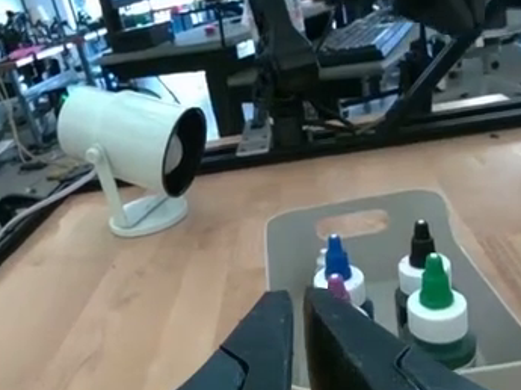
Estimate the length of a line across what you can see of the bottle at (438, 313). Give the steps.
Actual size ≈ 2.9 cm
Endpoints: (408, 321), (467, 306)
Apparent size = sqrt((467 - 408)^2 + (321 - 306)^2) = 61 px
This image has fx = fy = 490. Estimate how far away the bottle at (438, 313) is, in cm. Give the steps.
Depth = focal length * actual size / apparent size = 490 * 2.9 / 61 = 23.3 cm
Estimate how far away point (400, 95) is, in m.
0.778
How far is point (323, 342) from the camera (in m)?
0.088
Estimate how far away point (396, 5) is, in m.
0.383
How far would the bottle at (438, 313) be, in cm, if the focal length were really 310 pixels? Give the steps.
Depth = focal length * actual size / apparent size = 310 * 2.9 / 61 = 14.7 cm
